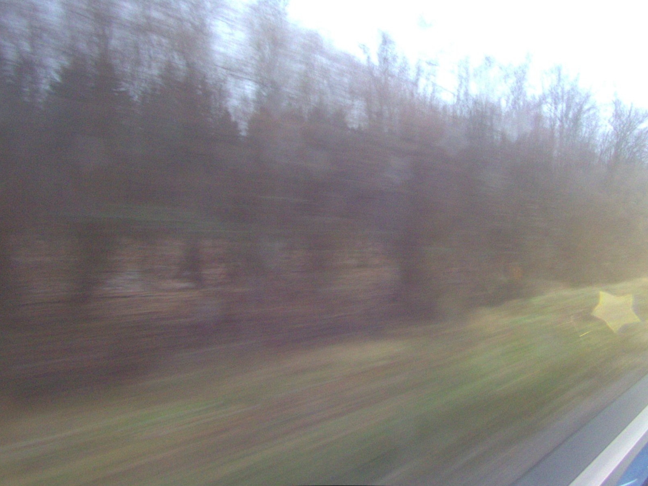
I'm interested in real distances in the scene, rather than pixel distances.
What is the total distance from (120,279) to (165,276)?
0.68 meters

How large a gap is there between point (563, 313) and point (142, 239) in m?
8.52

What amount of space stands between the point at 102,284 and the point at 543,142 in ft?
50.8

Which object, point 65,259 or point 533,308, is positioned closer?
point 65,259

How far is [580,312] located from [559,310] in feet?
1.79

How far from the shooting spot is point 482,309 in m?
10.4

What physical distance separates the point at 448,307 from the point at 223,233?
7629 mm

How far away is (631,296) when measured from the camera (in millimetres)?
10476

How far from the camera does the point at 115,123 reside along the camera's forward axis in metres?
5.88

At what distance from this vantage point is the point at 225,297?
6.13 meters

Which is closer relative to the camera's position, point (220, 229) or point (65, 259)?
point (220, 229)

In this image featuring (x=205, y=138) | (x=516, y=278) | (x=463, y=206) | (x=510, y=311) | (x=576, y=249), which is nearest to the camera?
(x=205, y=138)

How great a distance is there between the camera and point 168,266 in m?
5.87

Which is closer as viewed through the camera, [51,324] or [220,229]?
[220,229]

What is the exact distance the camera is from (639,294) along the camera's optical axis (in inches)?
461

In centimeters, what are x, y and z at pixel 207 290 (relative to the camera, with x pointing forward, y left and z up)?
(623, 177, -70)

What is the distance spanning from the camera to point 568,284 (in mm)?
13579

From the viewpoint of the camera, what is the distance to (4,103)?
195 inches

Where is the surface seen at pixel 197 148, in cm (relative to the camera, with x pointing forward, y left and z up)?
(730, 227, 163)

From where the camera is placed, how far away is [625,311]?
8370 mm

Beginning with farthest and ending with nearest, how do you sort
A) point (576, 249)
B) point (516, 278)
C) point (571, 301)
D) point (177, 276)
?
point (576, 249)
point (516, 278)
point (571, 301)
point (177, 276)

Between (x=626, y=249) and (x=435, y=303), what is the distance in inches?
586

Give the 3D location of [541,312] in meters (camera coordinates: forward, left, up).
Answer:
(8.79, -4.86, -1.50)
